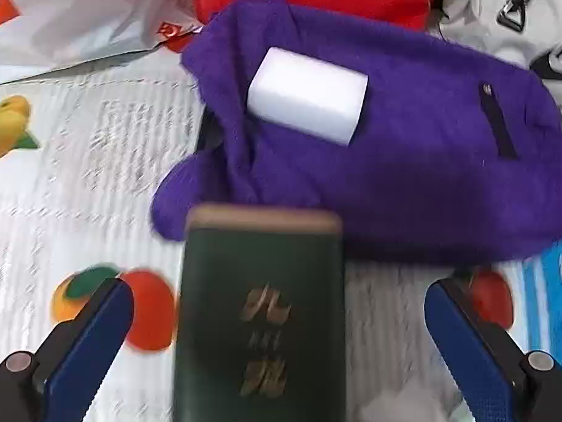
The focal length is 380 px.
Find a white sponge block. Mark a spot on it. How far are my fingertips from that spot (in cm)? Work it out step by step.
Where the fingertips would meet: pixel (280, 275), depth ≈ 13.1 cm
White sponge block: pixel (308, 95), depth ≈ 26.1 cm
Forward = object depth - fingertip depth = 26.1 - 13.1 = 13.0 cm
Right of the fingertips ≈ 2.0 cm
Down from the fingertips ≈ -9.2 cm
Total distance = √(forward² + right² + down²) = √(13.0² + 2.0² + (-9.2)²) = 16.1 cm
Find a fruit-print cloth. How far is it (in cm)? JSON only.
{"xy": [42, 169], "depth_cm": 24.2}
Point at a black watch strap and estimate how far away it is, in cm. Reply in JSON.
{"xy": [496, 123], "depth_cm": 33.0}
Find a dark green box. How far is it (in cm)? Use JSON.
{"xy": [259, 341], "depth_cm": 15.4}
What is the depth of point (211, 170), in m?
0.225
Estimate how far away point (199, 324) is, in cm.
15.4
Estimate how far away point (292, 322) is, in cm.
16.0
